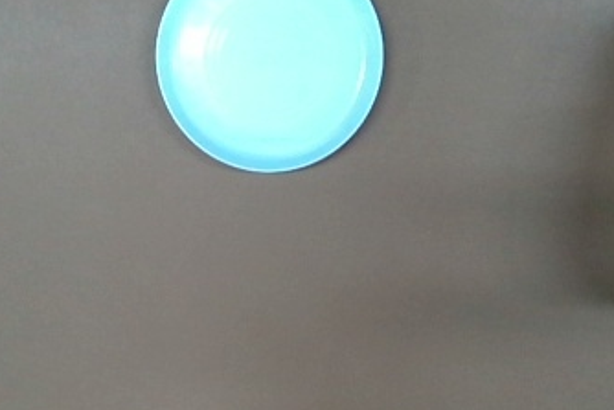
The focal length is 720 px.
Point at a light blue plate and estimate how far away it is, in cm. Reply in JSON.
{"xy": [271, 34], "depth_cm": 58.0}
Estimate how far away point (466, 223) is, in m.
0.612
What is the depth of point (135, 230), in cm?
62.4
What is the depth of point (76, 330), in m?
0.643
